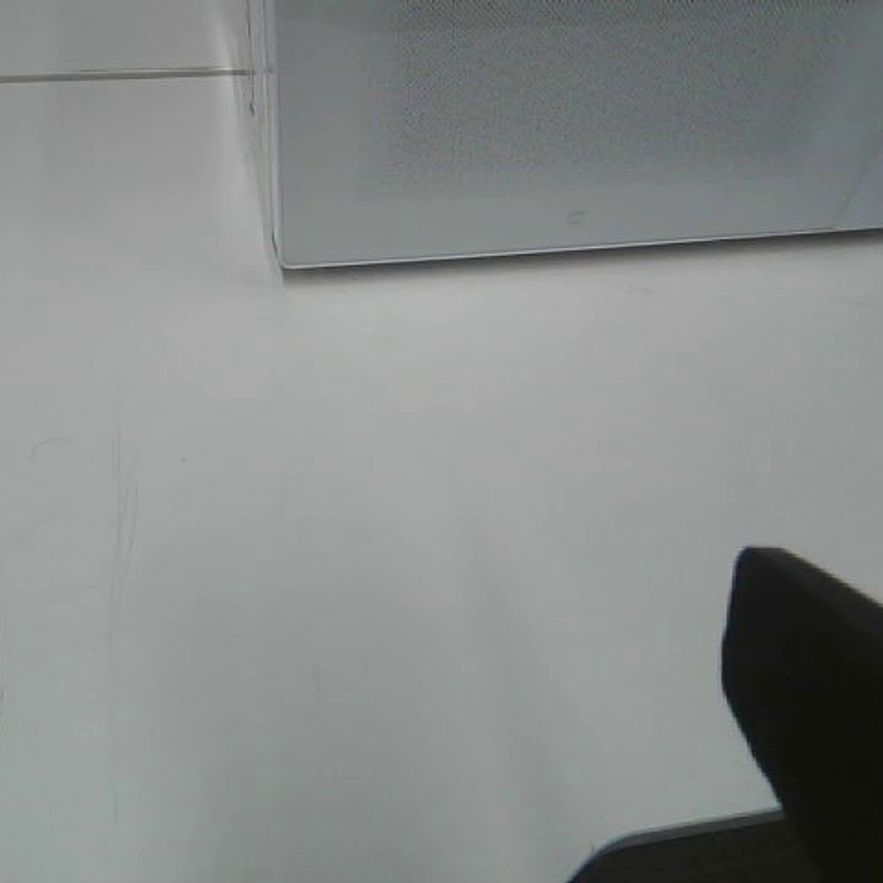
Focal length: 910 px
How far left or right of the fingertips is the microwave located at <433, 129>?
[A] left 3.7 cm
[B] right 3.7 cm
[B]
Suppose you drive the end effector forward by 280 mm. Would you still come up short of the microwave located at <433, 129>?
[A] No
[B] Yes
[B]
